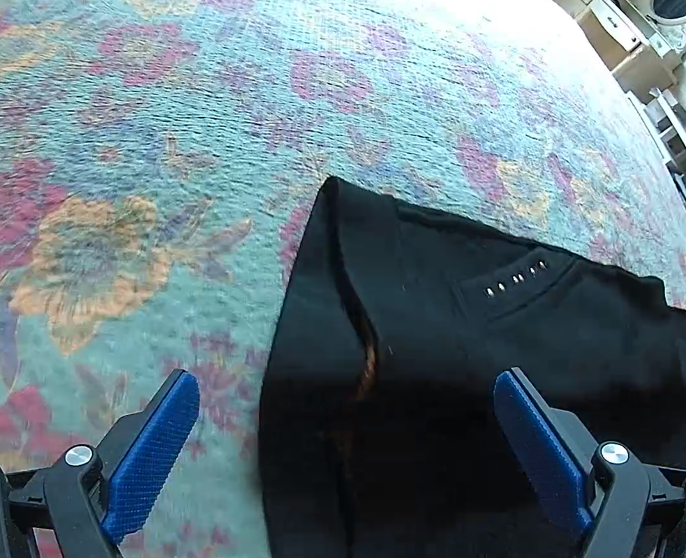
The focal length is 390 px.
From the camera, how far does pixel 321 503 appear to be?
0.503 feet

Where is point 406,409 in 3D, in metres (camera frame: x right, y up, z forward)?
(0.031, -0.064, 0.184)

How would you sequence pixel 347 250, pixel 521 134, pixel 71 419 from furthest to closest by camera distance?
pixel 521 134 > pixel 347 250 > pixel 71 419

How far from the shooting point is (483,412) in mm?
196

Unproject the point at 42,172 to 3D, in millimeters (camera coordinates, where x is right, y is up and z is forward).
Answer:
(-156, 53, 153)

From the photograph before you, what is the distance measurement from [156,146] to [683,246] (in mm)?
935

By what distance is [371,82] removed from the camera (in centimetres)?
29.1

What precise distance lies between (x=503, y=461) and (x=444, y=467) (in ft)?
0.138

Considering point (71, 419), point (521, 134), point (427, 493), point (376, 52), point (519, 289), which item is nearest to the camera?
point (71, 419)

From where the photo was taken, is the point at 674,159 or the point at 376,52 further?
the point at 674,159

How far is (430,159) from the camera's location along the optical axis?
28.2 centimetres

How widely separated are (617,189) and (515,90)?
0.226 meters

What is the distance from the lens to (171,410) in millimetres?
96

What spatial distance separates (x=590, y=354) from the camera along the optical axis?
25.9 centimetres

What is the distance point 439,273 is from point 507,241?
0.081 metres

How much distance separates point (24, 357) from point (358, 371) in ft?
0.504

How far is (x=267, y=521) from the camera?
14.1cm

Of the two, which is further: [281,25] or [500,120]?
[500,120]

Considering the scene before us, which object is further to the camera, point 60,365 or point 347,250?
point 347,250

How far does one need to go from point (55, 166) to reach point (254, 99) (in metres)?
0.132

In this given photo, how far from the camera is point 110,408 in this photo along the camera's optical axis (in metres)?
0.133

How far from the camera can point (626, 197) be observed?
48.7cm

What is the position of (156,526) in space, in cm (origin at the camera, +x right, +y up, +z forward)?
(-7.5, -10.0, 12.1)
